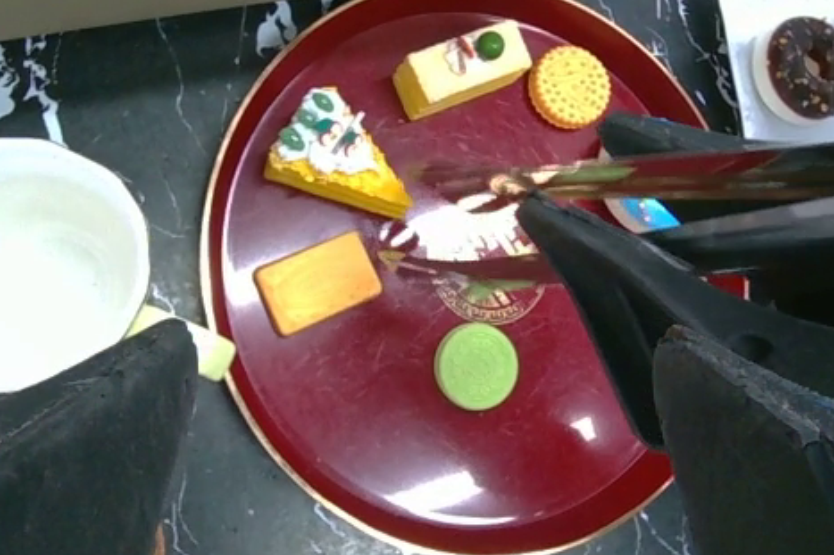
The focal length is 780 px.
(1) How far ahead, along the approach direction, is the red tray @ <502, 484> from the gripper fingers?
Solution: 79 mm.
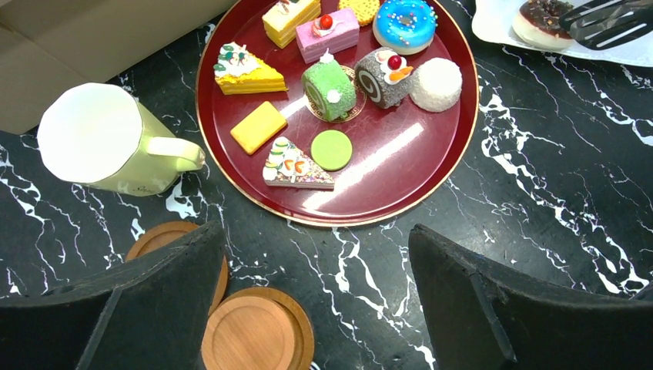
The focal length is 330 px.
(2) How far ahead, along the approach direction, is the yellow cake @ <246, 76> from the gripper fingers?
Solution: 229 mm.
